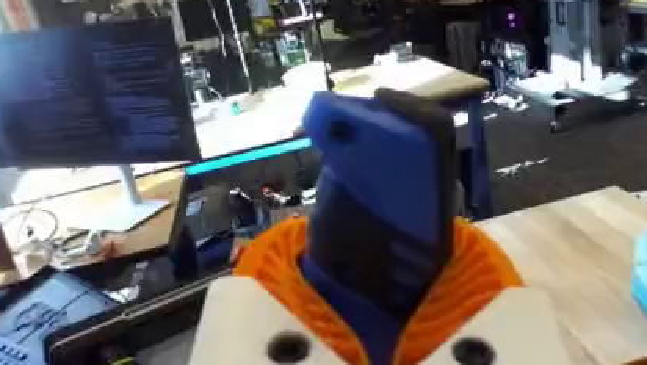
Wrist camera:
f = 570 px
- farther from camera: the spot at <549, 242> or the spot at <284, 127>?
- Looks like the spot at <284, 127>.
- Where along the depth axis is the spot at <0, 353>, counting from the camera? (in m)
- Roughly 0.87 metres.
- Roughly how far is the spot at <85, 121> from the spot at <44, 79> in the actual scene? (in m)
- ~0.14 metres
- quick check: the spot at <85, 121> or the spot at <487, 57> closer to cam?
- The spot at <85, 121>, I think.
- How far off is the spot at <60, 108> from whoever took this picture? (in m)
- Approximately 1.54 metres.
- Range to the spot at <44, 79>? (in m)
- Maybe 1.51 metres.
